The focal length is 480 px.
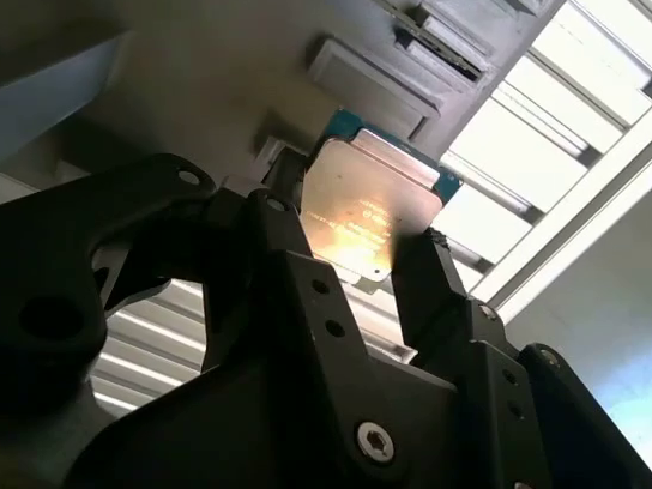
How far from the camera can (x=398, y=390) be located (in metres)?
0.083

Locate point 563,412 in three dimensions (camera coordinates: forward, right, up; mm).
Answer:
(99, 50, -36)

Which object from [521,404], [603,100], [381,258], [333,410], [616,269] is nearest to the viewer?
[333,410]

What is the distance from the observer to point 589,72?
0.679 ft

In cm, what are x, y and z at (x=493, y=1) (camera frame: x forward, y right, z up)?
(18.3, 6.7, 9.7)

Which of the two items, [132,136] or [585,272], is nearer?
[132,136]

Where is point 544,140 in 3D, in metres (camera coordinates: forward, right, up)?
(0.225, 0.107, 0.051)

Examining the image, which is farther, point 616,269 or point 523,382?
point 616,269

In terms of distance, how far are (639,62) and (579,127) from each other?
1.43 inches

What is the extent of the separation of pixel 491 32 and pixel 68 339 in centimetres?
19.1

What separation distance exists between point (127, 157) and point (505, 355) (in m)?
0.191

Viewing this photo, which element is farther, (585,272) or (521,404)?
(585,272)

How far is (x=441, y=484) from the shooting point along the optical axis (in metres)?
0.070

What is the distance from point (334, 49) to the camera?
18.6 cm

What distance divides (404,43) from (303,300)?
137mm

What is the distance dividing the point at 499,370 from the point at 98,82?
7.28 inches

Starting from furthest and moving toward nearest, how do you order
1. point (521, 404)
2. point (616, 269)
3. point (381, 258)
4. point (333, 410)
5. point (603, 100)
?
1. point (616, 269)
2. point (603, 100)
3. point (381, 258)
4. point (521, 404)
5. point (333, 410)

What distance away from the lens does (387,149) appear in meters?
0.132

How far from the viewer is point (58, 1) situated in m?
0.186

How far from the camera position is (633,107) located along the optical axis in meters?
0.216

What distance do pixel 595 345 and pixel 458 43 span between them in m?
1.498

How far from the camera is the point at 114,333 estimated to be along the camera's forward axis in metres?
0.295

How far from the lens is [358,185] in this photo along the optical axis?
0.449ft
